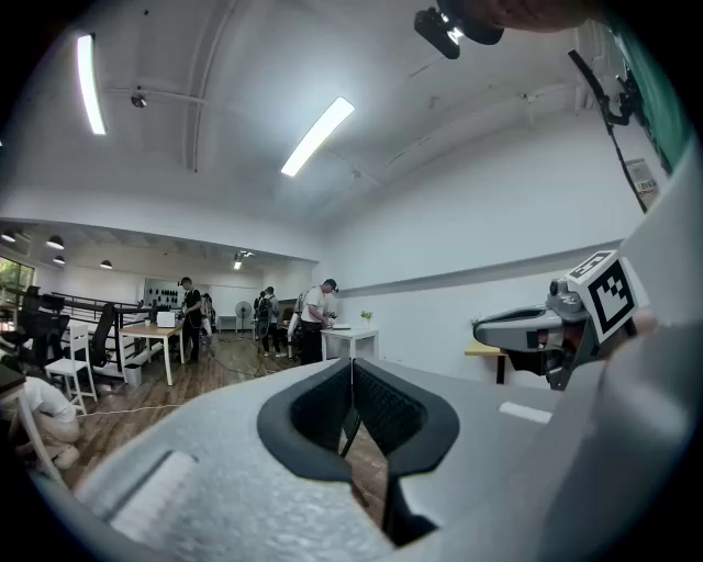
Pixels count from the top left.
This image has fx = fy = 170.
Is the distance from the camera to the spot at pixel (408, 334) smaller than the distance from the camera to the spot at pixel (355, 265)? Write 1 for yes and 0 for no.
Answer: 1
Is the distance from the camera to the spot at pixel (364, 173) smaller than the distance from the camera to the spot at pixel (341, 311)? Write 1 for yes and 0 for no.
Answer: 1
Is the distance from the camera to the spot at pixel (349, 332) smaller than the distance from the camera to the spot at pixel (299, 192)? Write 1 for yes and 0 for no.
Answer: 1
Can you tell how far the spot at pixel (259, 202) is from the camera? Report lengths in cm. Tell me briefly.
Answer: The depth is 286 cm.
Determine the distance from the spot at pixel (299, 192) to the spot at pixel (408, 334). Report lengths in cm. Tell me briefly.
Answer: approx 328 cm
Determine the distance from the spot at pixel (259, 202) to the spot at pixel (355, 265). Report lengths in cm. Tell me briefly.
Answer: roughly 226 cm
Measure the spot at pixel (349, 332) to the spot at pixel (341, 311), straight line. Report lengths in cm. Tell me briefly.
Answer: roughly 88 cm
